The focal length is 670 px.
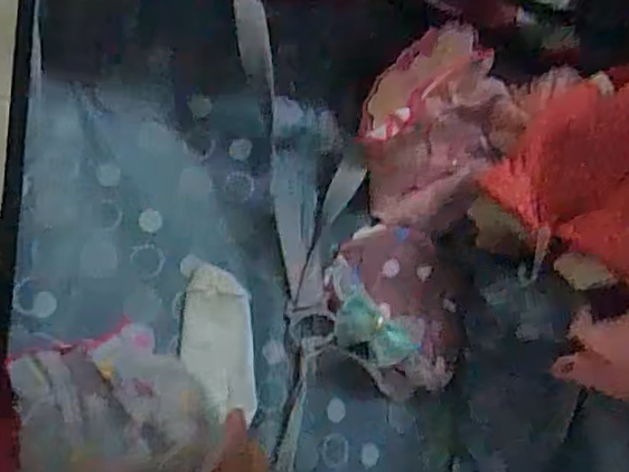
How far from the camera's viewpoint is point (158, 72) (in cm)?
47.9

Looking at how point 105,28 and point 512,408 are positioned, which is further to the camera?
point 512,408

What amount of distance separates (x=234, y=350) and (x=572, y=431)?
27.2 cm

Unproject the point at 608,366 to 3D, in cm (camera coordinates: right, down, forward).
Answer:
(19.9, 8.8, 45.6)

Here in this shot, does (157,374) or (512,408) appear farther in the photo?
(512,408)

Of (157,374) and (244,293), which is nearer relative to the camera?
(157,374)

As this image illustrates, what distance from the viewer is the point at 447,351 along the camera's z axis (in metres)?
0.536

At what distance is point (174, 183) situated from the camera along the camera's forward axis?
495 millimetres

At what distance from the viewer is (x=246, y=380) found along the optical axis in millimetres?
474

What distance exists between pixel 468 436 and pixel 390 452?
0.064 m

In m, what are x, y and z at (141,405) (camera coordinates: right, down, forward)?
(-0.106, 0.104, 0.411)

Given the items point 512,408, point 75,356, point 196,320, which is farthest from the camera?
point 512,408

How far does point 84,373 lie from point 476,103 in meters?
0.358

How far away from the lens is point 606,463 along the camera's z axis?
51.8 cm

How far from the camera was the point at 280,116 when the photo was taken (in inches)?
20.43

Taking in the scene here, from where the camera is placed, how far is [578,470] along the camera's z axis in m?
0.523

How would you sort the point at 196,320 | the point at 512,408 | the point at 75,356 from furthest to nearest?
1. the point at 512,408
2. the point at 196,320
3. the point at 75,356

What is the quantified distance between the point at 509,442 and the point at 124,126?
0.382m

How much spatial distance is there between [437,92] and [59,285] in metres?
0.310

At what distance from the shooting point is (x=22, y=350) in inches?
15.78

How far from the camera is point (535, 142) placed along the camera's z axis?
49.0 cm

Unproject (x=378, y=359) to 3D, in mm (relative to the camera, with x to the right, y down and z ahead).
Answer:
(50, 96, 519)

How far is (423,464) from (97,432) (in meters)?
0.269
